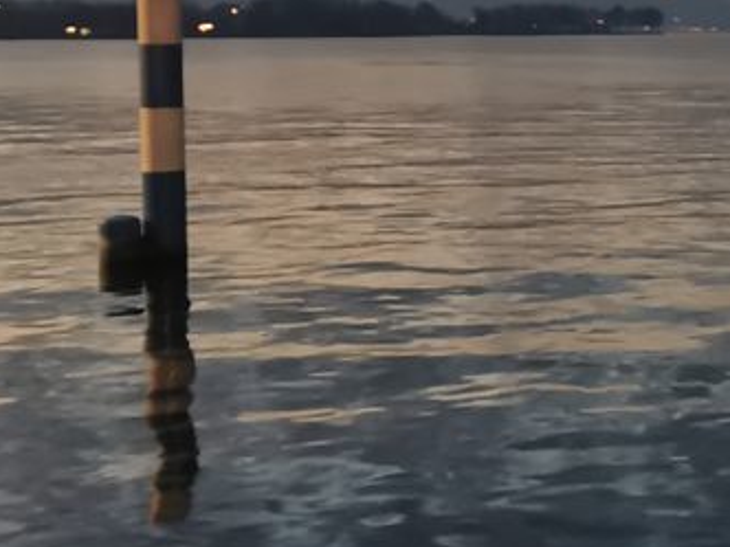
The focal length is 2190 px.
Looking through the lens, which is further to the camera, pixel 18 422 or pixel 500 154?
pixel 500 154

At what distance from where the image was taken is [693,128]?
45860 millimetres

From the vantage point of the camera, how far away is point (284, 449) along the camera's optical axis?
34.6 ft

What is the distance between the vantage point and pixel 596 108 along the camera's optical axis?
59928 mm

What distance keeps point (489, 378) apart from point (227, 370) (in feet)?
5.33

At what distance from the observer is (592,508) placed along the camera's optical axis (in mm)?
9009

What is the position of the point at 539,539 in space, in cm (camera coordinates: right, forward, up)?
(67, 850, -102)

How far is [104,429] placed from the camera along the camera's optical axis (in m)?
11.2

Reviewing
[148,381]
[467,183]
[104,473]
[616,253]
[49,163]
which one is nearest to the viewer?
[104,473]

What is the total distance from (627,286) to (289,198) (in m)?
10.4

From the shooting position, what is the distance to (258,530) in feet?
29.0

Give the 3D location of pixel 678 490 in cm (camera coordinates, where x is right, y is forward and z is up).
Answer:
(132, 929, -93)

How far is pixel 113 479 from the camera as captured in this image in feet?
32.5

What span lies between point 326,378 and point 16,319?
3726 mm

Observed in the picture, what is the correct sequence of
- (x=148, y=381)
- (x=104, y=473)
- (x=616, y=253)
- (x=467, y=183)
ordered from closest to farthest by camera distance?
(x=104, y=473), (x=148, y=381), (x=616, y=253), (x=467, y=183)

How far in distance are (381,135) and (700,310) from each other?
29850 mm

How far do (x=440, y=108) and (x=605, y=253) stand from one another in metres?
41.6

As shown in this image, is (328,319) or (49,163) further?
(49,163)

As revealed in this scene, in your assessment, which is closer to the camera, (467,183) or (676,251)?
(676,251)

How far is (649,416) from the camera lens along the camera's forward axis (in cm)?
1112

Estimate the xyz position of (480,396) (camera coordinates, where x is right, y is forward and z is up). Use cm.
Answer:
(62, 1187, -66)

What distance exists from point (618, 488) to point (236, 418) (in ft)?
8.86

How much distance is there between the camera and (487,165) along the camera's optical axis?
3290cm
